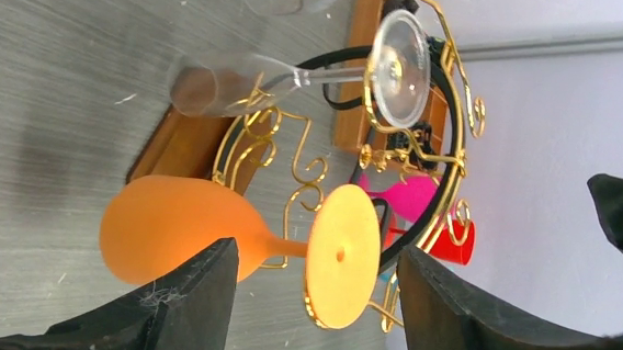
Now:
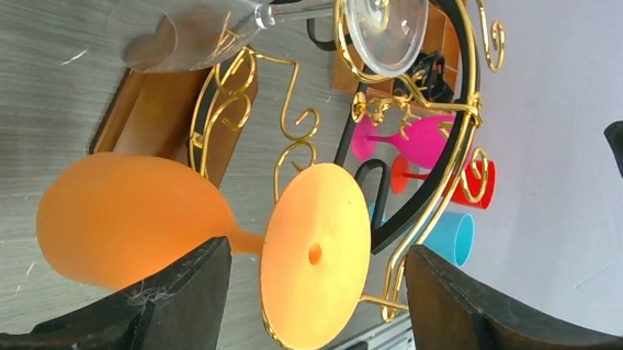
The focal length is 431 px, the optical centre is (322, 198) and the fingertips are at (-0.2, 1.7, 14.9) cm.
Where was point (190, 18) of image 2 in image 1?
[230, 74]
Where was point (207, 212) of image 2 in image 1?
[246, 224]
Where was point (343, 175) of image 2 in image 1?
[364, 196]
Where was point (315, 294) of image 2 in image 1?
[340, 285]
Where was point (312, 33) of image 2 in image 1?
[326, 95]
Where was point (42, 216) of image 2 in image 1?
[107, 222]
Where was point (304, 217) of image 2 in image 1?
[336, 223]
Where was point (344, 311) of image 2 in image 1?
[360, 302]
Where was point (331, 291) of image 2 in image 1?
[351, 286]
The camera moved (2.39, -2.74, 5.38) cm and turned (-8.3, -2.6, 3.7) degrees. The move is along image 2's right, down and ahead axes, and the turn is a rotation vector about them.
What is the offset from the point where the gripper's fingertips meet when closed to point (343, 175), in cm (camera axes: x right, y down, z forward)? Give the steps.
Match in image 1: (364, 196)
Lens distortion: small
With the camera's turn undone = (364, 196) rotated by (8.3, 2.6, -3.7) degrees = (382, 130)
Shift in y = 130 - 175 = -45 px
Pixels from centre = 130 - 198 = -68 px
Depth = (focal length * move down - pixels from centre * move ahead) / shift = (431 * (-2.74) - (-68) * 5.38) / (-45) = (-1180.94 - (-365.84)) / (-45) = -815.1 / (-45) = 18.1 cm
Right of the camera = (x - centre x) * depth / focal length = (343 - 322) * 18.1 / 431 = 0.9 cm
Down from the camera = (y - centre y) * depth / focal length = (175 - 198) * 18.1 / 431 = -1.0 cm
Offset = (right, down, depth) - fingertips = (0.9, -1.0, 18.1) - (-0.2, 1.7, 14.9) = (1.1, -2.7, 3.2) cm
Between the fingers? no
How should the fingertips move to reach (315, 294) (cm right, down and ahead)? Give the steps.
Match in image 1: (340, 285)
Lens distortion: small
With the camera's turn undone = (340, 285) rotated by (8.3, 2.6, -3.7) degrees = (363, 220)
Shift in y = 220 - 294 = -74 px
Pixels from centre = 220 - 198 = 22 px
Depth = (focal length * move down - pixels from centre * move ahead) / shift = (431 * (-2.74) - 22 * 5.38) / (-74) = (-1180.94 - 118.36) / (-74) = -1299.3 / (-74) = 17.6 cm
Right of the camera = (x - centre x) * depth / focal length = (315 - 322) * 17.6 / 431 = -0.3 cm
Down from the camera = (y - centre y) * depth / focal length = (294 - 198) * 17.6 / 431 = 3.9 cm
Offset = (right, down, depth) - fingertips = (-0.3, 3.9, 17.6) - (-0.2, 1.7, 14.9) = (-0.1, 2.2, 2.7) cm
Between the fingers? no
